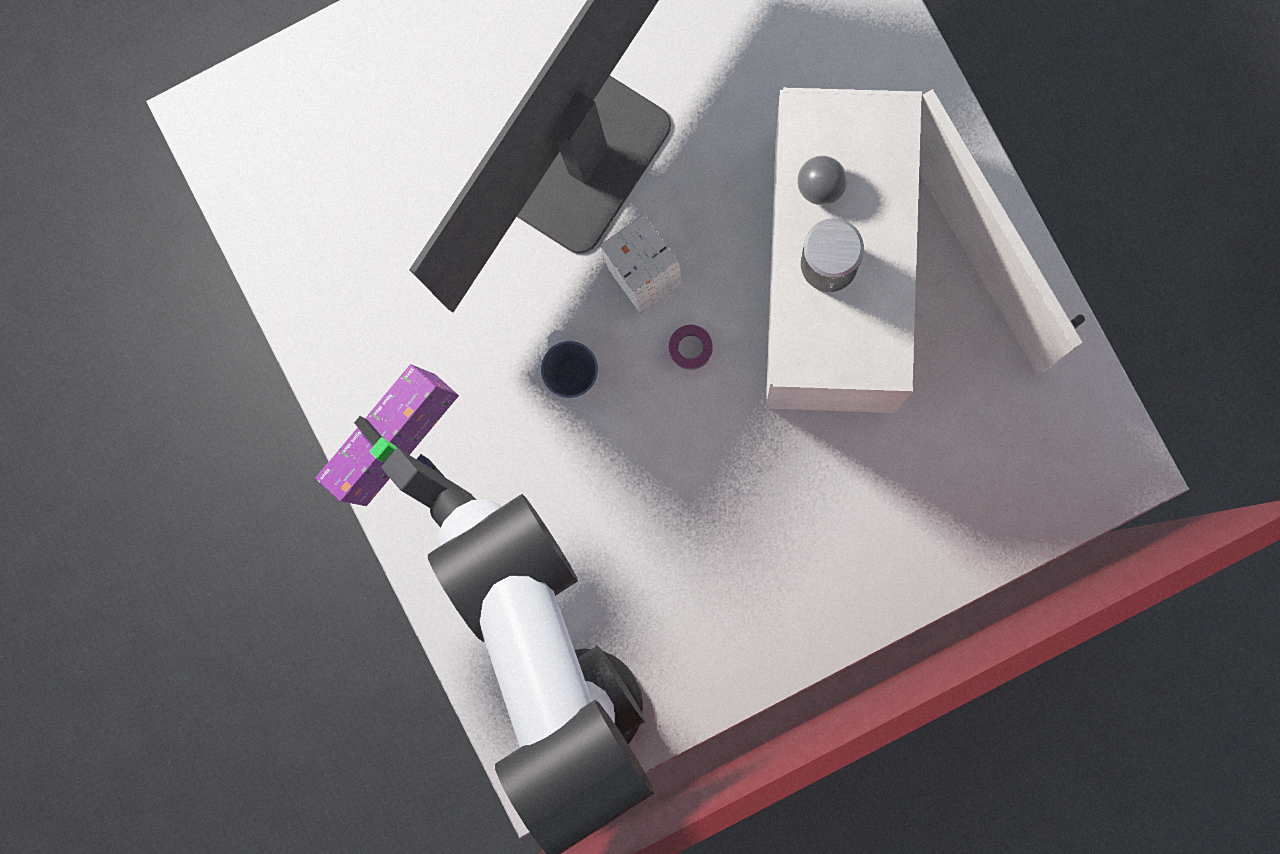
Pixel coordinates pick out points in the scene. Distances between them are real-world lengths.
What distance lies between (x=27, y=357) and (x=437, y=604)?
4.156 feet

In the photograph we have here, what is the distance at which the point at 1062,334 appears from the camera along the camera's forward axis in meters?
2.53

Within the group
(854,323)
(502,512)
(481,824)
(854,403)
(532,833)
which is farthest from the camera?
(481,824)

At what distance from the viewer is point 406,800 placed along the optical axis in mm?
3663

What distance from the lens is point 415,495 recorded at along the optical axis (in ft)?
7.80

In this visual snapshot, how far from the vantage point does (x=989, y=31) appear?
3.72m

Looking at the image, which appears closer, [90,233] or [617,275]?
[617,275]

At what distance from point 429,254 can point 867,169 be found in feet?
1.73

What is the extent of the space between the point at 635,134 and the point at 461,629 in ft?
2.21

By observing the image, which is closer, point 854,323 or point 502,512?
point 502,512

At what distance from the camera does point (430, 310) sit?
2846 mm

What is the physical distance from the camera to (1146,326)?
367.3cm

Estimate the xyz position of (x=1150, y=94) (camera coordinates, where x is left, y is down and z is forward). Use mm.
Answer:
(-858, -559, 3704)

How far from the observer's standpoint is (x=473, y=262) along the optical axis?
2.62 m

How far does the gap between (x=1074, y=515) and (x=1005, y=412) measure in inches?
6.16

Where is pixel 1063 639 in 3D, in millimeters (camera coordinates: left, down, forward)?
(-430, 216, 2237)

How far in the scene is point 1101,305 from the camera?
12.071 ft

